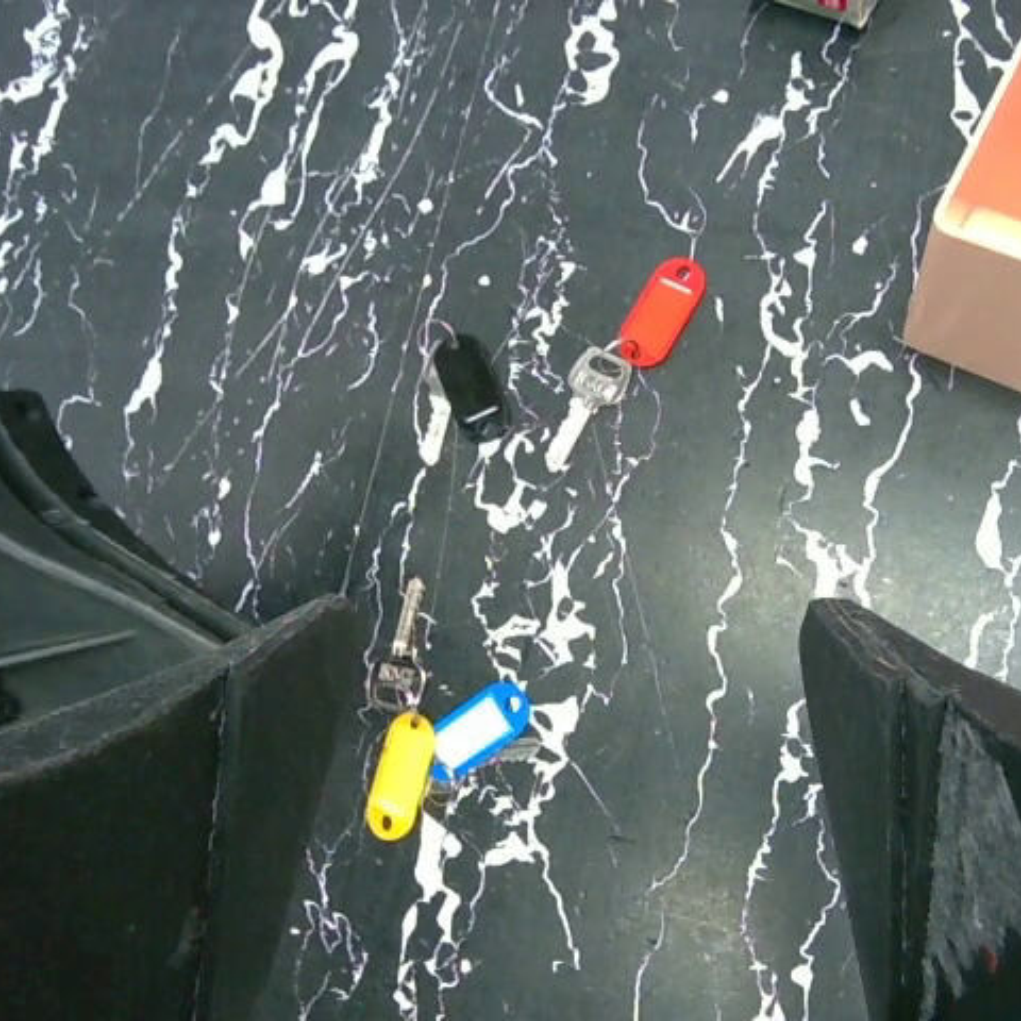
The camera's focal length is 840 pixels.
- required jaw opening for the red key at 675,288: 2 cm.
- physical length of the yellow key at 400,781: 5 cm.
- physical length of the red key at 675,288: 5 cm.
